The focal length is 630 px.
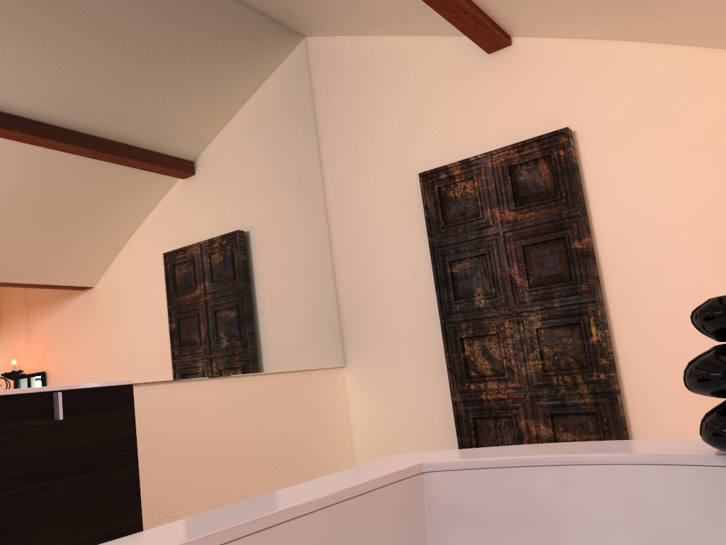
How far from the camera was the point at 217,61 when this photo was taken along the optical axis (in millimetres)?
2651

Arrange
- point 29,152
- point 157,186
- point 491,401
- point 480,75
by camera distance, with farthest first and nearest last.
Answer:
1. point 480,75
2. point 491,401
3. point 157,186
4. point 29,152

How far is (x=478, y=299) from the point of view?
248 centimetres

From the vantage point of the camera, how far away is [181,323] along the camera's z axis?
87.5 inches

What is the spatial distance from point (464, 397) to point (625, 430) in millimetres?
608

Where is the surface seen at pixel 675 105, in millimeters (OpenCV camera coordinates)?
(1074, -661, 2161)

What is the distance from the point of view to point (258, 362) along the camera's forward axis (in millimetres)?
2484

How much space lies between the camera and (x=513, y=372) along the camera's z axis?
2.38 meters

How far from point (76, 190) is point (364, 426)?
1.57 m

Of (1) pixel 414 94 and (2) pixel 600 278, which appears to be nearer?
(2) pixel 600 278

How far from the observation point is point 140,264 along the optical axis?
2.13 metres

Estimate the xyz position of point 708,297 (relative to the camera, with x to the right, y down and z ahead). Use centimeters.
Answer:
(113, 0, 206)

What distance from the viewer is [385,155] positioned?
286cm

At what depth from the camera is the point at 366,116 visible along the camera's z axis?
2.95 m

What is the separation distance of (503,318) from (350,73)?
4.73 feet

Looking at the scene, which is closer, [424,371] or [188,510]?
[188,510]

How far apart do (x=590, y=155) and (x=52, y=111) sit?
1853mm

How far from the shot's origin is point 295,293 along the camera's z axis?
108 inches

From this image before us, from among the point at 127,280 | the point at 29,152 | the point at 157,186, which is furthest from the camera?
the point at 157,186

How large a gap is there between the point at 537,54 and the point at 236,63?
4.18 feet

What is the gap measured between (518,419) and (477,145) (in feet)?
3.66

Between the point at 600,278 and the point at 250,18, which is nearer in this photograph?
the point at 600,278

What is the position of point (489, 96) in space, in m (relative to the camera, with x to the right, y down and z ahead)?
(0.52, -0.82, 2.58)
